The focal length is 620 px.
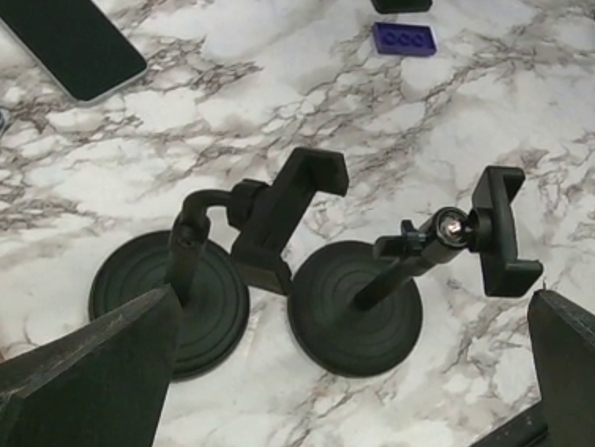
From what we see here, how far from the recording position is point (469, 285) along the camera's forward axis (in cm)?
54.1

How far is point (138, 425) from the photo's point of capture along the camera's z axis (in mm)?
129

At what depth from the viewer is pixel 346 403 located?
47.4 cm

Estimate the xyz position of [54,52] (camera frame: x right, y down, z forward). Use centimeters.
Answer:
(-19.3, -13.7, 52.5)

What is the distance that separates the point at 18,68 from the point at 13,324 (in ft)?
0.681

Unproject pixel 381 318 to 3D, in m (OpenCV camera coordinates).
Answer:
(0.068, 0.076, 0.493)

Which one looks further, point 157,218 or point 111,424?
point 157,218

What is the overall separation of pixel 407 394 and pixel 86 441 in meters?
0.412

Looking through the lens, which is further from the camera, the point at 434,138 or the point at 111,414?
the point at 434,138

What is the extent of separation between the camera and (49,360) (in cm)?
10.4

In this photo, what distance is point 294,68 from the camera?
58.9 cm

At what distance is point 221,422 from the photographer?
0.448 metres

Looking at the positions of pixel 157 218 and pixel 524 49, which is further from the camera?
pixel 524 49

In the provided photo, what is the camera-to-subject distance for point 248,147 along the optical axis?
543 mm

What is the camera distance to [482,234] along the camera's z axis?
1.117ft

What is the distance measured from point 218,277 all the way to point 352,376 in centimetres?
12.9

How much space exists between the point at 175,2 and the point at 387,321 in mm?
347

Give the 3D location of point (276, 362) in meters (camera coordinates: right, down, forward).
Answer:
(-0.014, 0.105, 0.474)

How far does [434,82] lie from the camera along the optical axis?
62.6 centimetres

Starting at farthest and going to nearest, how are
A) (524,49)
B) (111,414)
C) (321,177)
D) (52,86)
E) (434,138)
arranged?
(524,49)
(434,138)
(52,86)
(321,177)
(111,414)

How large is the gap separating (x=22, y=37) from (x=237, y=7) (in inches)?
7.40

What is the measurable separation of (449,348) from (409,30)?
1.074 feet

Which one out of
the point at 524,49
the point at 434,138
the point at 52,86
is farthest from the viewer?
the point at 524,49
